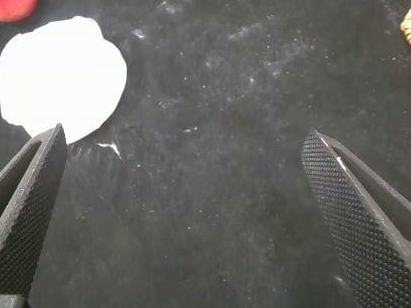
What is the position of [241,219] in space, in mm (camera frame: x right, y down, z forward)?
(22, 42, 213)

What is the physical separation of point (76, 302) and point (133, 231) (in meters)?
0.062

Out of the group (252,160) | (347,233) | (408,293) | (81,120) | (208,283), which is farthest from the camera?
(81,120)

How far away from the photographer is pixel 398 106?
0.220m

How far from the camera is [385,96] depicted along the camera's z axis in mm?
223

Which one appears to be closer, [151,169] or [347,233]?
[347,233]

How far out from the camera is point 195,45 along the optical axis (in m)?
0.262

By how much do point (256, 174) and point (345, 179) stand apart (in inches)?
4.59

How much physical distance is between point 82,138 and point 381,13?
0.774 feet

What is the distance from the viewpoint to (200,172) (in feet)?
0.745

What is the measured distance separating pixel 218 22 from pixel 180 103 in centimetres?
7.6

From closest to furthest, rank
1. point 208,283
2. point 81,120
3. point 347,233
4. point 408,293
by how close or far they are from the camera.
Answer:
point 408,293 < point 347,233 < point 208,283 < point 81,120

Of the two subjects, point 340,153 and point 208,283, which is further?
point 208,283

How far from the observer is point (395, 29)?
0.778ft

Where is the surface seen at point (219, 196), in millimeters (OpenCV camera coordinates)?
(8, 28, 219)

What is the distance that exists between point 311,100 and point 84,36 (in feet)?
0.572

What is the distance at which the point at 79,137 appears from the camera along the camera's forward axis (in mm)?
251

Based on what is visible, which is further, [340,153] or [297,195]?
[297,195]

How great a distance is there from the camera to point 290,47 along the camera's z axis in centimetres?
24.7

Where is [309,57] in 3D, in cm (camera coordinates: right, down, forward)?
(7.2, -6.8, 24.1)

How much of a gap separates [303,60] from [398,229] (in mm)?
171

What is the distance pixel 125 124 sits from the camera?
249 millimetres

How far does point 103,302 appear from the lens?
0.208m
